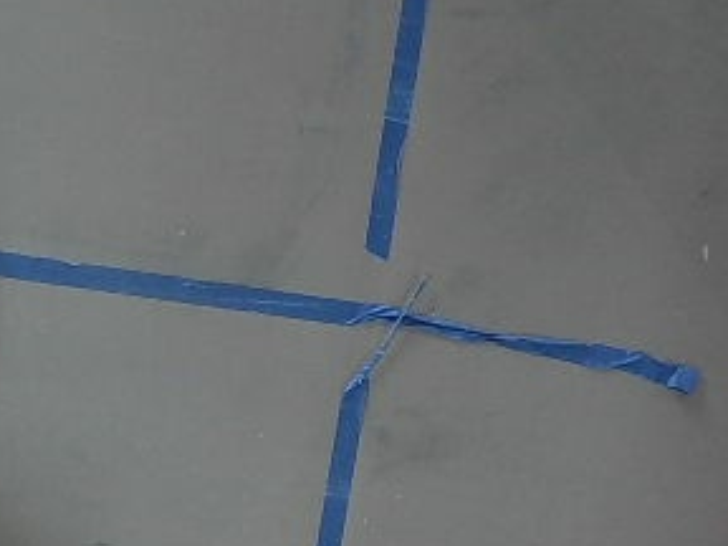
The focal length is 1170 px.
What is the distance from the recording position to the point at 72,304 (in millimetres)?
454

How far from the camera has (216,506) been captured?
18.28 inches

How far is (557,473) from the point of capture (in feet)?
1.568

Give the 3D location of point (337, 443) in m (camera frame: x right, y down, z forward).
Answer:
(-0.010, 0.068, 0.468)

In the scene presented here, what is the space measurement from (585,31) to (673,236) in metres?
0.086

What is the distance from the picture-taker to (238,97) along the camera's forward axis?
457 millimetres

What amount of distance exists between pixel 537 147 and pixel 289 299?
0.112m

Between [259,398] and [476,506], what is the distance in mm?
99

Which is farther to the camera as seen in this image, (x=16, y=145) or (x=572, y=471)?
(x=572, y=471)

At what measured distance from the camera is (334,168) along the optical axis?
46.2 centimetres

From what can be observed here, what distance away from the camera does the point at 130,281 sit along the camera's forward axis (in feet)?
1.496

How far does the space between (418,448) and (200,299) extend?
0.346 ft

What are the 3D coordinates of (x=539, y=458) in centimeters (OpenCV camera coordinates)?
(7.1, 7.5, 47.7)

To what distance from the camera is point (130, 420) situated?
459mm

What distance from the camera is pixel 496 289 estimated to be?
471mm

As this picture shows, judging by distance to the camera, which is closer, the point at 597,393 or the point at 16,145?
the point at 16,145

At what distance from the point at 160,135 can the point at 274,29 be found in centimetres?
5.9

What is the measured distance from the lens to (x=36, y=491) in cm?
45.6

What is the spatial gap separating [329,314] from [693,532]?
0.174 metres

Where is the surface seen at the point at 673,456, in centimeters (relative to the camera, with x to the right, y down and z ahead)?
(12.4, 7.4, 48.2)
